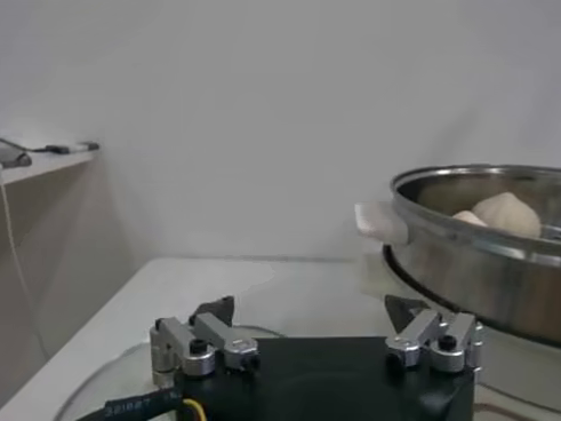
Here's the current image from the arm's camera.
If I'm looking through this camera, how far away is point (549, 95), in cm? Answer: Around 58.6cm.
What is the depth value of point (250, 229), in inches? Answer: Around 28.1in.
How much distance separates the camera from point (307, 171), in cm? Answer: Around 67.0cm.
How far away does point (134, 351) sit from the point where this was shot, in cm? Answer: Around 46.8cm.
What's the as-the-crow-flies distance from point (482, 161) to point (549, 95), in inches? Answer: Around 5.5in.
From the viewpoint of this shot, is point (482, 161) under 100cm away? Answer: Yes.
